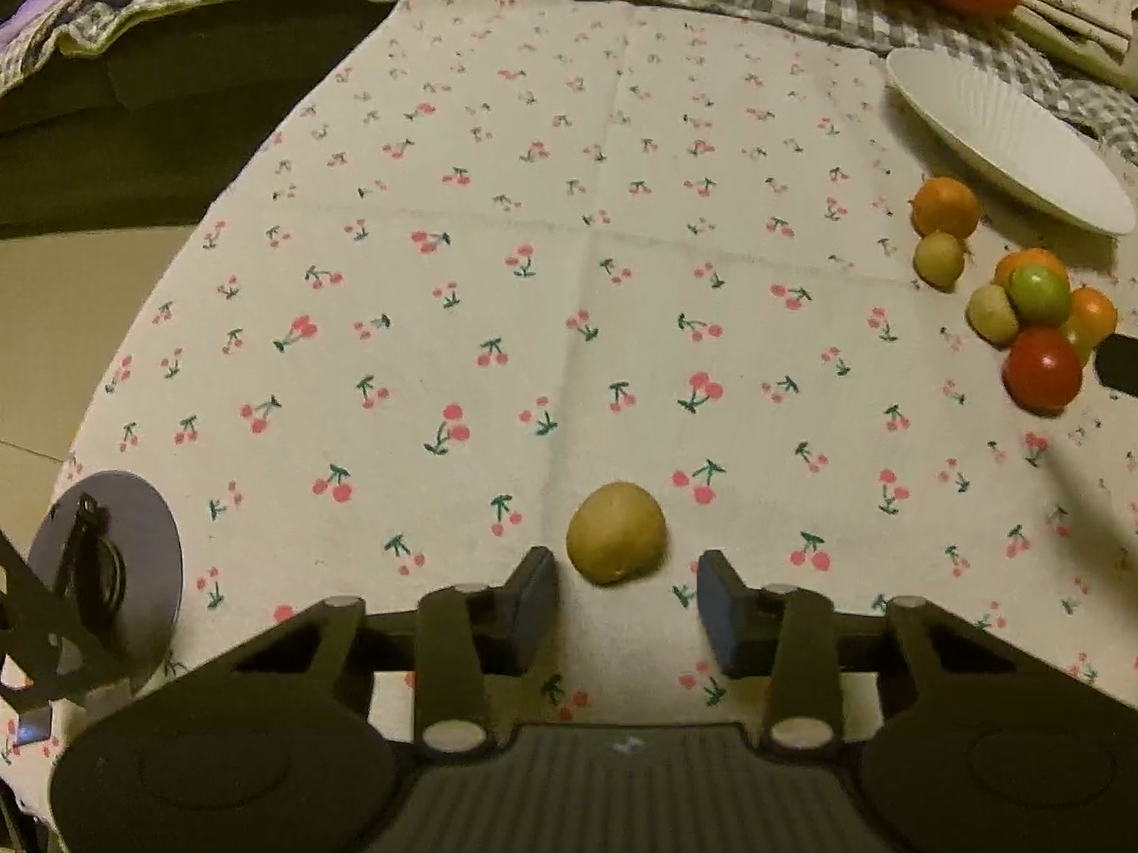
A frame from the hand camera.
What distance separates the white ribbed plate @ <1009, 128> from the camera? Approximately 0.356 m
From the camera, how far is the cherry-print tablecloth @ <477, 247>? Approximately 0.227 m
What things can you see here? A dark gripper, small round fruits in several colours, a white ribbed plate, a cherry-print cloth and a grey disc.
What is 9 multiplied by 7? It is 63.
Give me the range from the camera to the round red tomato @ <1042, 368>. Approximately 0.209 m
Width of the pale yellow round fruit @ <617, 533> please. Approximately 0.029 m
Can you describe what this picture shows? A gripper is positioned around a single yellowish round item on a patterned cloth, with more round items grouped near a plate on the right.
